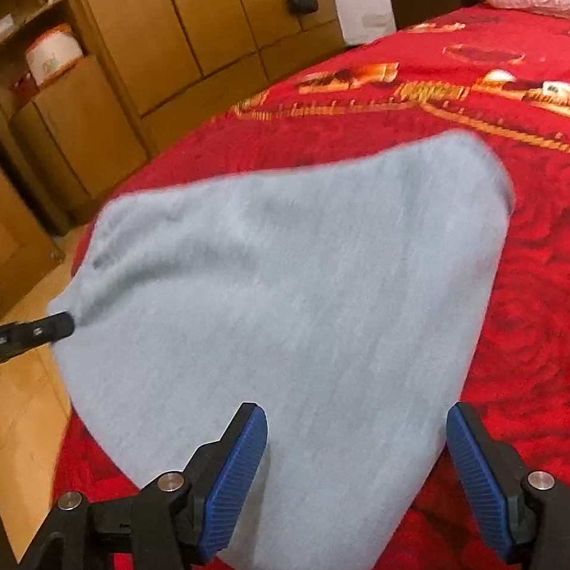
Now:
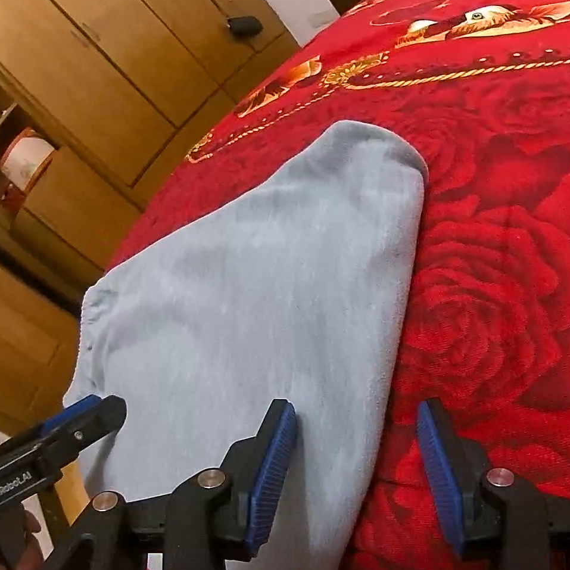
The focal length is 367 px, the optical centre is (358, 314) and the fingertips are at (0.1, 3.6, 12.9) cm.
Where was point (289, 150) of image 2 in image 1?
[371, 145]
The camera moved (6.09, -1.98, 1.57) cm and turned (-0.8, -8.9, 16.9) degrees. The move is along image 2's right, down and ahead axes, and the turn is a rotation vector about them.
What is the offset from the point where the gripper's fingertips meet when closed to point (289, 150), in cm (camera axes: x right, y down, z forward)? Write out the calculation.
Same point in image 1: (371, 145)
Lens distortion: noticeable, but triangulation still works here
Corrected for the turn = (371, 145) rotated by (0.8, 8.9, -16.9) degrees = (377, 133)
Disparity in x = 377 - 289 = 88 px
Pixels from centre = 377 - 358 = 19 px
Depth = (focal length * move right - pixels from centre * move ahead) / disparity = (367 * 6.09 - 19 * 1.57) / 88 = (2235.03 - 29.83) / 88 = 2205.2 / 88 = 25.1 cm
Right of the camera ~ -5.1 cm
Down from the camera ~ -12.2 cm
From the fingertips = (right, down, depth) - fingertips = (-5.1, -12.2, 25.1) - (0.1, 3.6, 12.9) = (-5.2, -15.8, 12.2) cm
Would closing now pinch that exact spot? no
